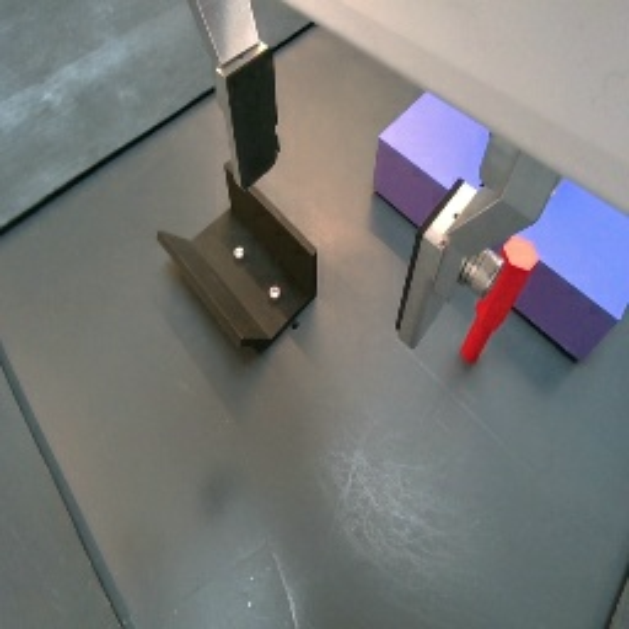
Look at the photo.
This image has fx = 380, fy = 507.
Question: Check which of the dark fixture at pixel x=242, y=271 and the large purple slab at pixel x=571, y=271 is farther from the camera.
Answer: That would be the dark fixture.

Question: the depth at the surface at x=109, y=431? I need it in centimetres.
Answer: The camera is 30.2 cm from the surface at x=109, y=431.

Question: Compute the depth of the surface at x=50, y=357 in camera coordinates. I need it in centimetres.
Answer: It's roughly 33.0 cm from the lens.

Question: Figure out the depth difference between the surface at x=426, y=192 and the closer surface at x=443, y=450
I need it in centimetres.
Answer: That's about 6.5 cm.

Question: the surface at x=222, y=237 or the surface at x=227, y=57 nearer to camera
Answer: I'd say the surface at x=227, y=57.

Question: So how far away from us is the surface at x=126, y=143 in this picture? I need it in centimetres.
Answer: Depth: 44.2 cm.

